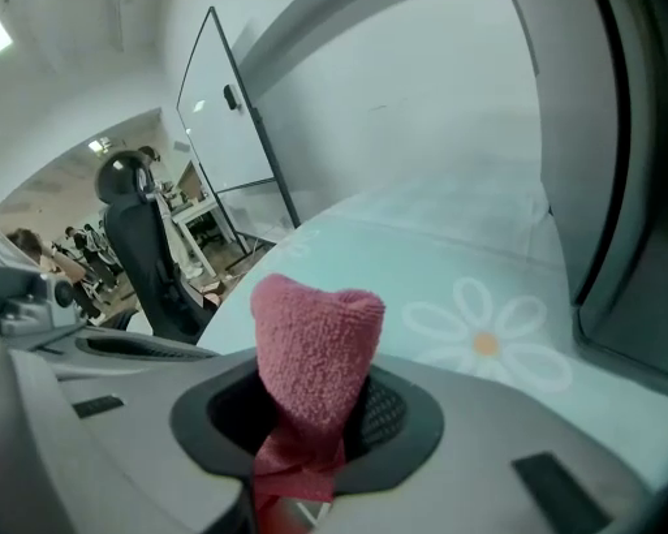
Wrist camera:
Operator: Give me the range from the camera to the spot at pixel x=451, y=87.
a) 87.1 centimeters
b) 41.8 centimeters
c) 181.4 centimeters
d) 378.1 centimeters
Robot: b
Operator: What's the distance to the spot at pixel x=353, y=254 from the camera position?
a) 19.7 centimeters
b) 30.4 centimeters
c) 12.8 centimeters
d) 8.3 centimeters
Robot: b
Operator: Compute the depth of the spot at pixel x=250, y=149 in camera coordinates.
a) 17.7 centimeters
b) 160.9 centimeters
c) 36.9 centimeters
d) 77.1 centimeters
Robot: d
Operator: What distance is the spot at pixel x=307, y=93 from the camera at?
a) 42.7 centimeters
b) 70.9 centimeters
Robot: b
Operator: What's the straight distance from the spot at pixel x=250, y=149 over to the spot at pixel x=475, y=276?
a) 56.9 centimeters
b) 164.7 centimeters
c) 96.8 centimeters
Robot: c
